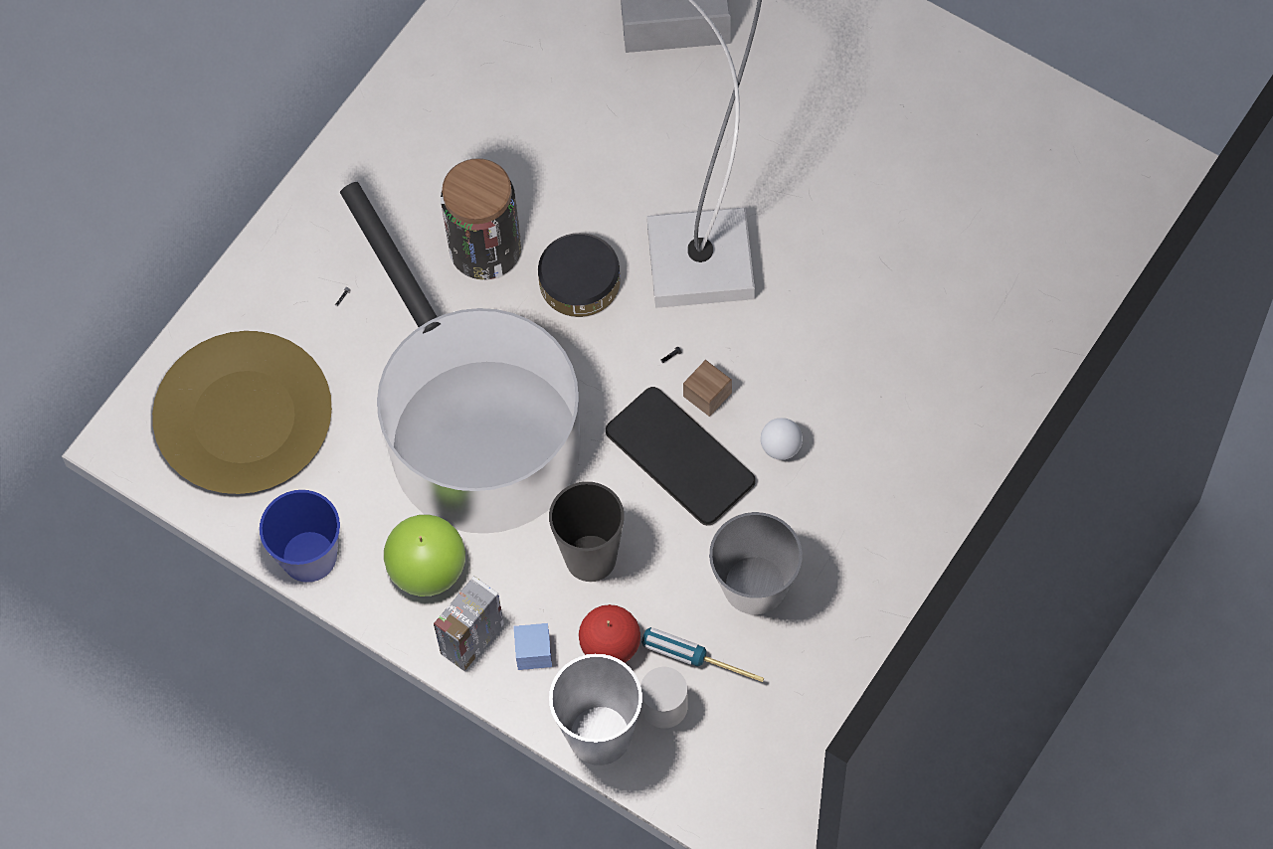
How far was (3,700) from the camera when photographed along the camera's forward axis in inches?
154.51

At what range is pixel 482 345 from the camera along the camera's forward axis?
3150 millimetres

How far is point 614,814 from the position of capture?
12.603ft

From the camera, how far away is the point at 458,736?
153.13 inches

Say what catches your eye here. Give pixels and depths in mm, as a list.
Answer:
- jar (480,219): 3105 mm
- cup (588,529): 3087 mm

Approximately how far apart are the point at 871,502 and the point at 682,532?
194mm

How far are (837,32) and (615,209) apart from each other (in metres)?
0.324

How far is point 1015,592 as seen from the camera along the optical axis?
2.795 m

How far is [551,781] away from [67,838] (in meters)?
0.610

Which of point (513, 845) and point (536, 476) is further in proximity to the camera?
point (513, 845)

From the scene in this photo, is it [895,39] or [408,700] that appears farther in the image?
[408,700]

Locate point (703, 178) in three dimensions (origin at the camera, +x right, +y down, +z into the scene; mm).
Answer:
(71, -262, 3271)

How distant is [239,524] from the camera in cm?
311.8

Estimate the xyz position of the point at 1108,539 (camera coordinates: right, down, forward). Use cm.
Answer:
(50.0, 12.2, 325.7)

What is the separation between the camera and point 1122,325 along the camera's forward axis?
257.0 cm

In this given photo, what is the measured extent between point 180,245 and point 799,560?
1.474 m

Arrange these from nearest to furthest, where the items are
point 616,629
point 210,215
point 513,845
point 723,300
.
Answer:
point 616,629
point 723,300
point 513,845
point 210,215

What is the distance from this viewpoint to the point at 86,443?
3159 mm
